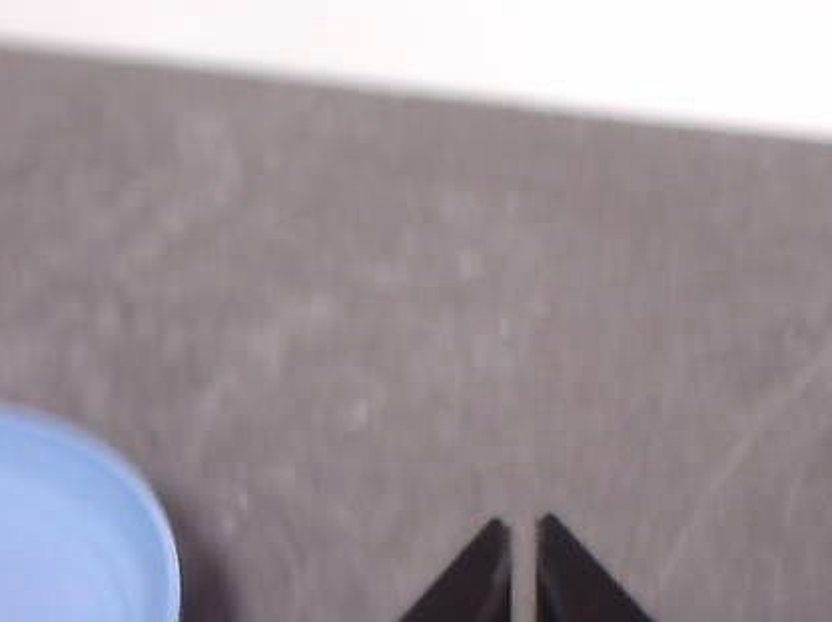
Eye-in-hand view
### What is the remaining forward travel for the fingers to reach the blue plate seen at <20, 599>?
0.109 meters

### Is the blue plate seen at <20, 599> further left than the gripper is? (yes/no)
yes

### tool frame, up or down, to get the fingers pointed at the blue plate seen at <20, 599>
down

